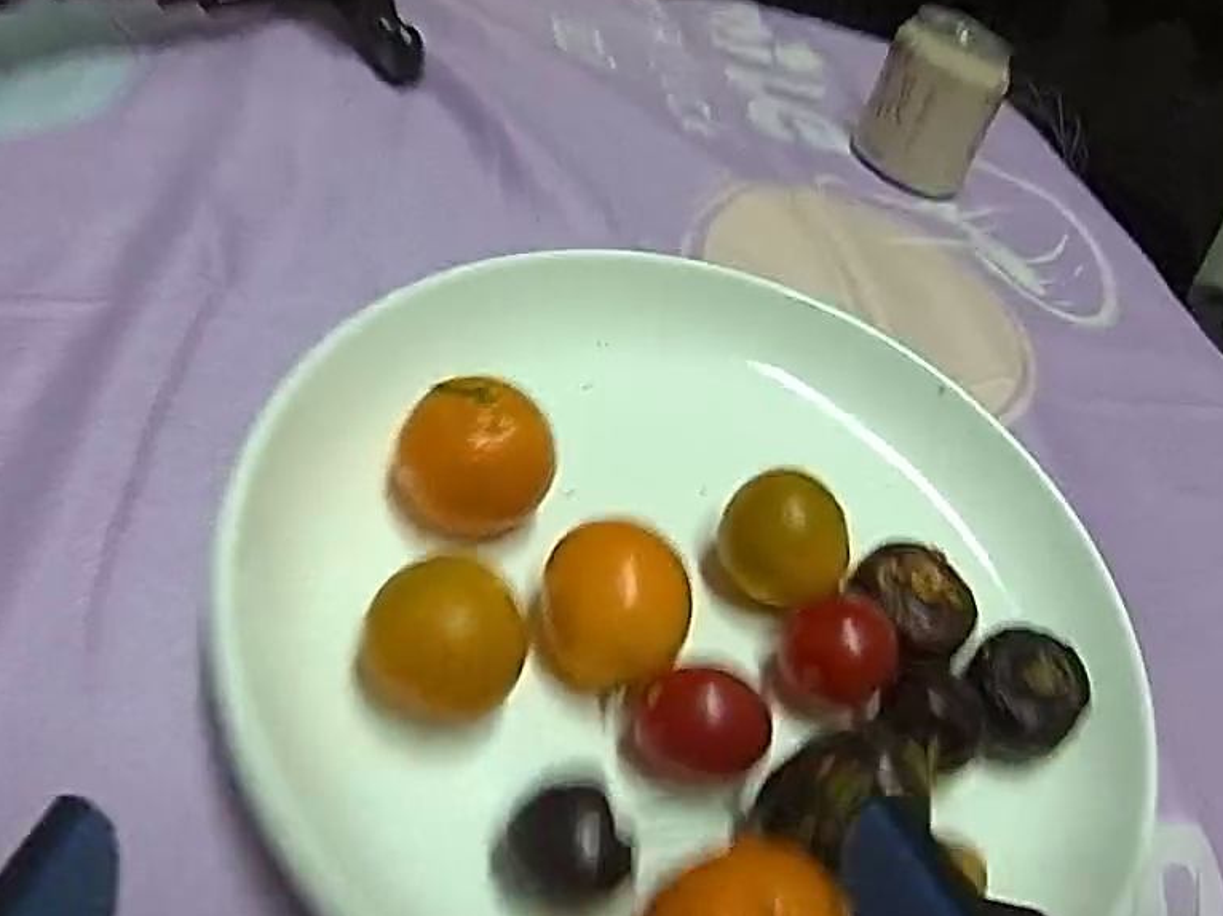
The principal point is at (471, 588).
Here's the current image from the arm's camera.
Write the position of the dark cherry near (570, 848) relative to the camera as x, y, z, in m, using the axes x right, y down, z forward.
(0.019, 0.063, 0.187)

